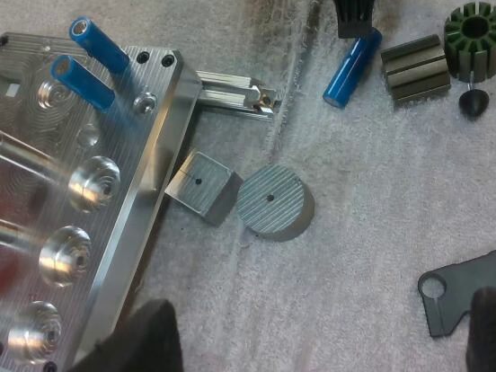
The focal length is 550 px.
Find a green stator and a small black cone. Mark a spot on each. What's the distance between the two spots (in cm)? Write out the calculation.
Green stator: pixel (475, 35), depth ≈ 37.2 cm
Small black cone: pixel (473, 102), depth ≈ 37.7 cm
Offset in the image plane ≈ 4.5 cm
Depth offset = 37.7 − 37.2 = 0.5 cm
Distance = √(offset in the image plane² + depth offset²) = √(4.5² + 0.5²) = 4.5 cm
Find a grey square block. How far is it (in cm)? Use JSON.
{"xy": [202, 186], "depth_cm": 39.6}
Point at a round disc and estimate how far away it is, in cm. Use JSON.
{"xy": [274, 201], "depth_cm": 37.7}
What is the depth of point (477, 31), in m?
0.373
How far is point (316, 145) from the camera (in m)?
0.414
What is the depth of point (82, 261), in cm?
36.9
